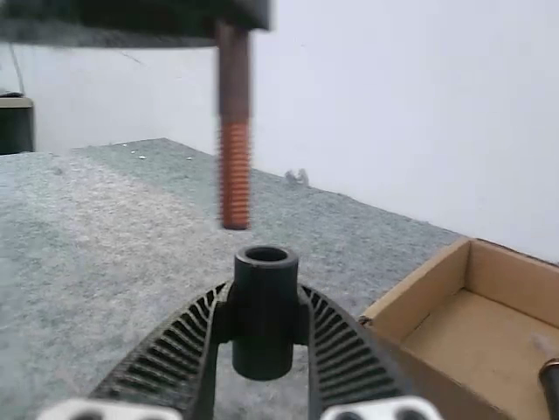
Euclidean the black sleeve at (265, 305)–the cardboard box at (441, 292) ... 18 cm.
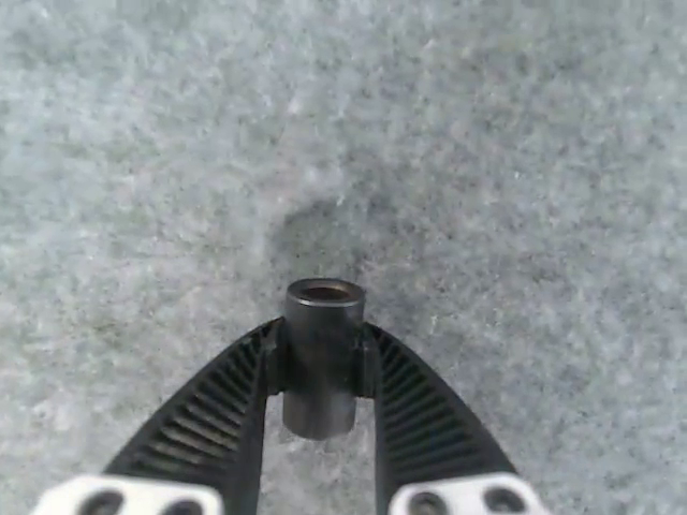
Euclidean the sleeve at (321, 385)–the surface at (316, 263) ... 3 cm.
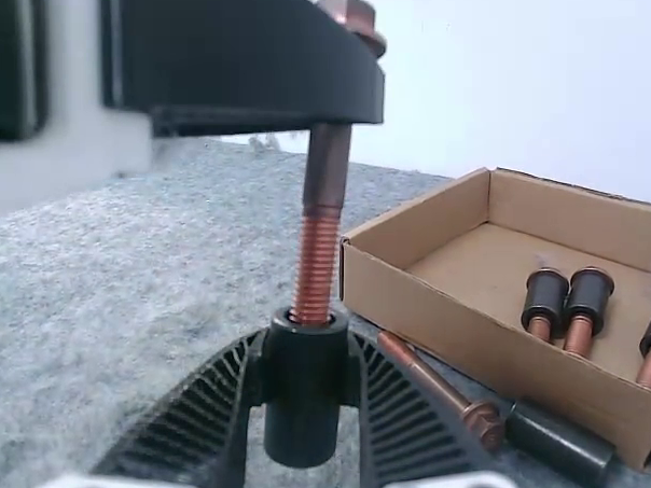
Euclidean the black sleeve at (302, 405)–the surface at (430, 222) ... 20 cm.
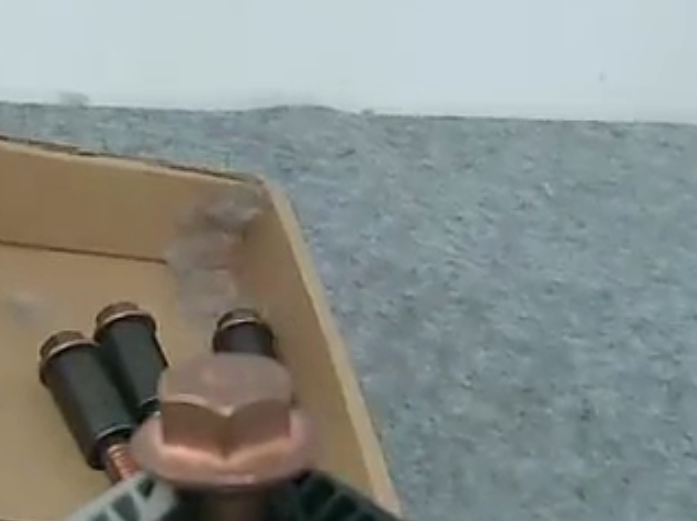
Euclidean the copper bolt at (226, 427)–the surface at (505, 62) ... 57 cm.
